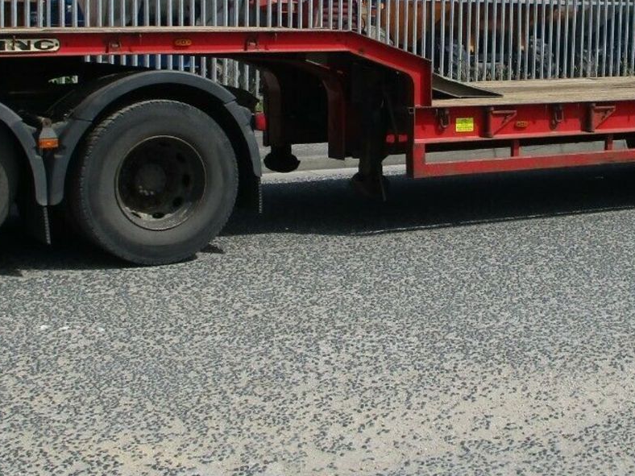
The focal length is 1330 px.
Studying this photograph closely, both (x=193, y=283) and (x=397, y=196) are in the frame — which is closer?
(x=193, y=283)

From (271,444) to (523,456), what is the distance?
1004 millimetres

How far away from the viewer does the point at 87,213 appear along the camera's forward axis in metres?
8.22

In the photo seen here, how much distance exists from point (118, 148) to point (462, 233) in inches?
108

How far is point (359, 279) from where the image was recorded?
26.9 ft

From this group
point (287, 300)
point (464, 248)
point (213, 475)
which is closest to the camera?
point (213, 475)

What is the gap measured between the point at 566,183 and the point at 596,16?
8960 mm

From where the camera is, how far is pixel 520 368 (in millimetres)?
6373

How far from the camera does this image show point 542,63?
20008 millimetres

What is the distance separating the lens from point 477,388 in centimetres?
609

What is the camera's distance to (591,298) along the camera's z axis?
7.73 metres

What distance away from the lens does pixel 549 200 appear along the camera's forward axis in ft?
36.8

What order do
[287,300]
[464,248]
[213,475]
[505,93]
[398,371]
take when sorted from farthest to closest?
[505,93] > [464,248] > [287,300] > [398,371] > [213,475]

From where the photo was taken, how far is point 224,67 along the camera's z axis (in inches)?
503

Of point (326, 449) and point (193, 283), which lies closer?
point (326, 449)

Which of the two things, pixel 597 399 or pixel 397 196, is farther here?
pixel 397 196

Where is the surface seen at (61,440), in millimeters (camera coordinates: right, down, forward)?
(-1008, 794, 5501)

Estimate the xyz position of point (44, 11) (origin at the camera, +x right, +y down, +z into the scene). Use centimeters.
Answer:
(-326, -272, 1607)

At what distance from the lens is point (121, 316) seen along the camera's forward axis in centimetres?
735

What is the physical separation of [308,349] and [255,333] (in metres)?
0.42

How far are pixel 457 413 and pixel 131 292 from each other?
2.72m

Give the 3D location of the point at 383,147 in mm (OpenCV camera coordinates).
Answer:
(482, -654, 9628)

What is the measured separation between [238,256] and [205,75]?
4.79 ft
